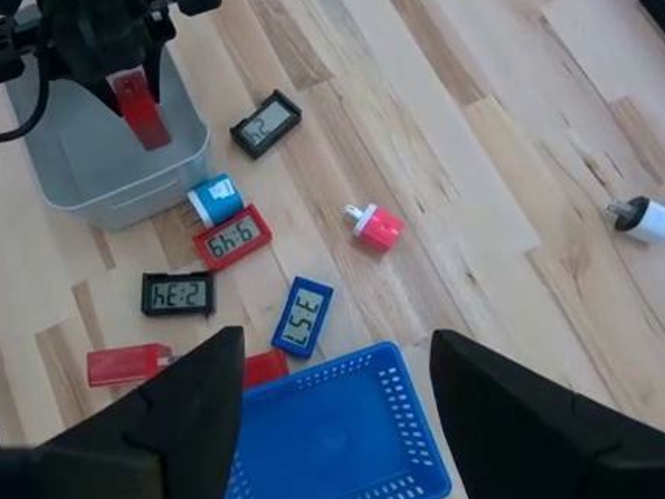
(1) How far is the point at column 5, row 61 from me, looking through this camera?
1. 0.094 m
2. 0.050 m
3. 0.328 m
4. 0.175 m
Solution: 3. 0.328 m
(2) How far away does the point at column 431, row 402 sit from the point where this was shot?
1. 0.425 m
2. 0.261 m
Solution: 1. 0.425 m
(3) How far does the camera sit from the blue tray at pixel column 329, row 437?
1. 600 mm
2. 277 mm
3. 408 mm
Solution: 3. 408 mm
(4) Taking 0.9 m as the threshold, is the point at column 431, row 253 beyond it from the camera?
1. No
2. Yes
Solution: 1. No
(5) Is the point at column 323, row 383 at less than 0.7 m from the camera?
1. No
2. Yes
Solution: 2. Yes
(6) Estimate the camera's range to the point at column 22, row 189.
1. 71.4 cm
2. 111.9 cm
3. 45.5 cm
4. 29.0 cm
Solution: 3. 45.5 cm
